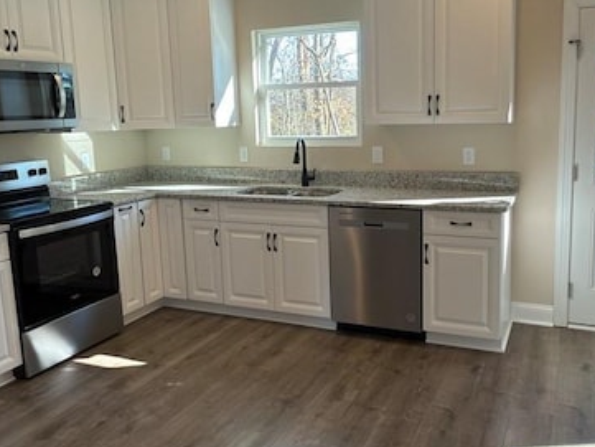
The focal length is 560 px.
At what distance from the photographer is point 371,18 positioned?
3.45 meters

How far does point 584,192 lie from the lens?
134 inches

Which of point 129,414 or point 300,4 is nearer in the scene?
point 129,414

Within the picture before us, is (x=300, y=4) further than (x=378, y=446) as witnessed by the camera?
Yes

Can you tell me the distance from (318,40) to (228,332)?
218 cm

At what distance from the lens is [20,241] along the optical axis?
307cm

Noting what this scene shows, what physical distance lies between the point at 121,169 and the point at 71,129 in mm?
911

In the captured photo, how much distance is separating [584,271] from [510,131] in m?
1.01

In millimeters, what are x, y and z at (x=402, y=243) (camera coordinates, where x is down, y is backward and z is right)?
(116, -3357, 638)

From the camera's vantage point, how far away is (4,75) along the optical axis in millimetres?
3241

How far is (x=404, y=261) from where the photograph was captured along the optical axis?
3.38m

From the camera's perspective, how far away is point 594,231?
3.43 metres

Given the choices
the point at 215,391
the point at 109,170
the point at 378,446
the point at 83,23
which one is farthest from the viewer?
the point at 109,170

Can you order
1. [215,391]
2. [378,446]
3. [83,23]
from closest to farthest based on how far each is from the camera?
[378,446], [215,391], [83,23]

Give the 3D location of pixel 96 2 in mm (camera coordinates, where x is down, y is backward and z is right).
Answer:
(-1532, -3886, -1387)

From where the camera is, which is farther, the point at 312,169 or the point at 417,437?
the point at 312,169

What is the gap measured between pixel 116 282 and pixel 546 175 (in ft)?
9.37

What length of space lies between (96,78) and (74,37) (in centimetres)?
31

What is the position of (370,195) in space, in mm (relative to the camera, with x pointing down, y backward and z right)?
(-185, -3620, 474)

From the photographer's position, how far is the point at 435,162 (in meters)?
3.77

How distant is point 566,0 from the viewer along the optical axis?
3.21 meters

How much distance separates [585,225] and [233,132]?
262 cm

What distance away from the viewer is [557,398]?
109 inches
